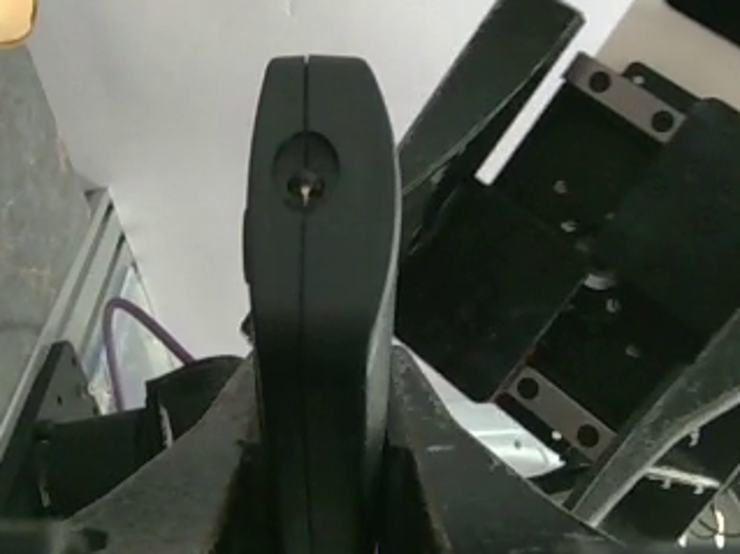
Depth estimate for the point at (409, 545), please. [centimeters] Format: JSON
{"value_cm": 8.4}
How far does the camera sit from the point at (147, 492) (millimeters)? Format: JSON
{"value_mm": 88}
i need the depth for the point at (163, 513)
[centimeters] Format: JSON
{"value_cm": 8.2}
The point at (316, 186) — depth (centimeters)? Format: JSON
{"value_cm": 8.1}
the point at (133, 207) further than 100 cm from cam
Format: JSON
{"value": false}
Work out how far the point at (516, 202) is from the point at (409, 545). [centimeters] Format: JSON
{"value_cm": 17.4}
